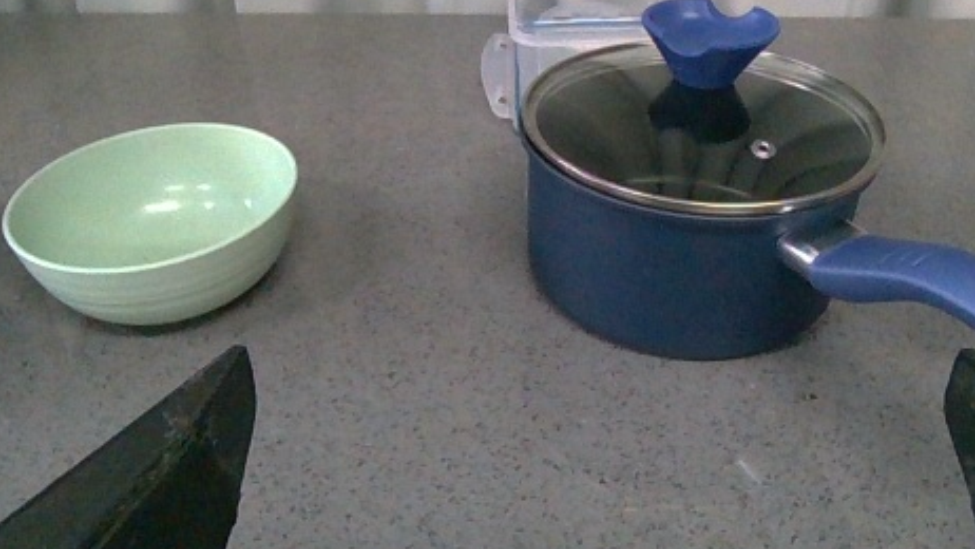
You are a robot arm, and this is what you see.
[request] Right or left: which way to slide the gripper toward the pot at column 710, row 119? Format: JSON
[reply] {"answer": "right"}
[request] Report the distance the pot lies ahead of the fingertips along the gripper's heading. Measure in cm. Format: JSON
[reply] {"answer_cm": 26.6}
